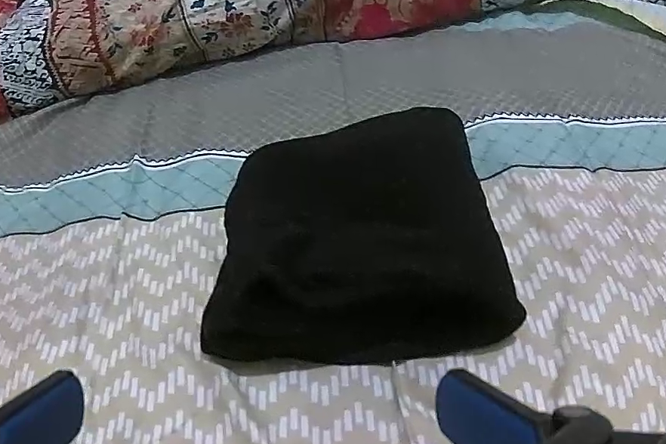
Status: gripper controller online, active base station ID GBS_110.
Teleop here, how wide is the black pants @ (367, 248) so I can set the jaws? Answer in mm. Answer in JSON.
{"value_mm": 187}
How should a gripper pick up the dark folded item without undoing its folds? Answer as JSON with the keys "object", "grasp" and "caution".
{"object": "folded black cloth", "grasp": "pinch all the layers together along a folded edge", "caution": "lift slowly and avoid catching the bedspread underneath"}
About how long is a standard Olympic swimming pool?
An Olympic swimming pool is 50 metres long.
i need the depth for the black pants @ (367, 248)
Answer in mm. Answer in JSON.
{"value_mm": 345}
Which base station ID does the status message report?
GBS_110
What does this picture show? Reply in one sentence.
A folded black piece of cloth lies on a patterned bedspread, with a floral fabric behind it and the tips of a gripper at the bottom edge.
